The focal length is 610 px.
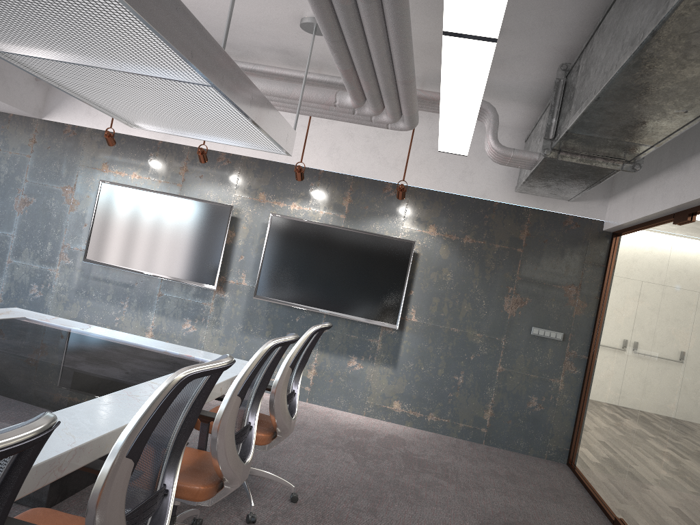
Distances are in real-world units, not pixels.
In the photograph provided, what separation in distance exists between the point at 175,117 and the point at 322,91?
125cm

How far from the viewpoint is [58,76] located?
12.2 ft

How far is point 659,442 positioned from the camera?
4.16 metres

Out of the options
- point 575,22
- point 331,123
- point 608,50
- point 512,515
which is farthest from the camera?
point 331,123

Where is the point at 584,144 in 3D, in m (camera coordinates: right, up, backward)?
(1.60, 0.81, -4.16)

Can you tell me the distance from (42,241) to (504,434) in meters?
5.67

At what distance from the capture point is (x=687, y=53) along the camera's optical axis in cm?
253

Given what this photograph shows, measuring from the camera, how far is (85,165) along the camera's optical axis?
7101mm

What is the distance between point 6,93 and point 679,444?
7.09 meters

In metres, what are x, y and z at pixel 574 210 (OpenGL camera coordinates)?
(2.35, 0.54, -6.33)

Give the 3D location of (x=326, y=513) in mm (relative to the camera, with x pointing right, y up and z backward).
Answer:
(-146, -1559, -3761)

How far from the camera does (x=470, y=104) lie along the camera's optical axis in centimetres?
307

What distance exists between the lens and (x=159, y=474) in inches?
82.1

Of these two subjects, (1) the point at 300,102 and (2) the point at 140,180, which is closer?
(1) the point at 300,102

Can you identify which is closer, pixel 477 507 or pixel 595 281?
pixel 477 507

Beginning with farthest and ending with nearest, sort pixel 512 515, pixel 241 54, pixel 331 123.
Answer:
pixel 331 123
pixel 241 54
pixel 512 515

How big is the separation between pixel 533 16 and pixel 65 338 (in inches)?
141

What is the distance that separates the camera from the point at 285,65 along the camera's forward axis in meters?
5.95

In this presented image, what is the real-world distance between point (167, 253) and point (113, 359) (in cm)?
348

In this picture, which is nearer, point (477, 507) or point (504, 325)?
point (477, 507)

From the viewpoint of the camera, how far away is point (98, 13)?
2423 millimetres

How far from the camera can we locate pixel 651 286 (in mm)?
4926

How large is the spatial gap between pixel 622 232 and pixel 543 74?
6.47 ft
